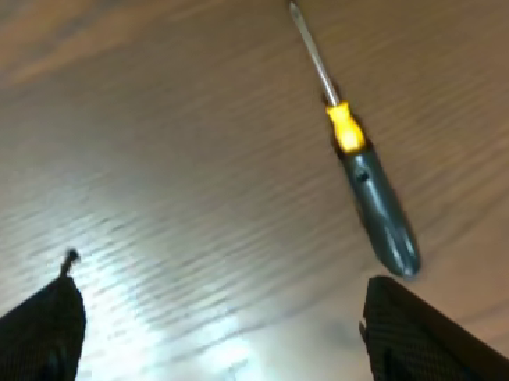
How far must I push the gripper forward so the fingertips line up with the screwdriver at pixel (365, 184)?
~11.5cm.
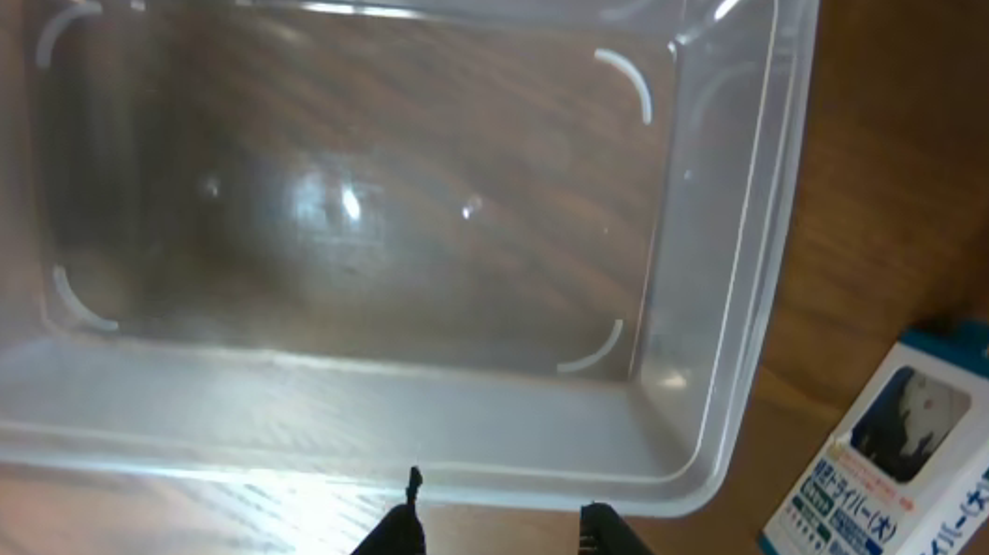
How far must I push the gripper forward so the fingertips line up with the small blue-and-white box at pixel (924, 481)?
~12.0cm.
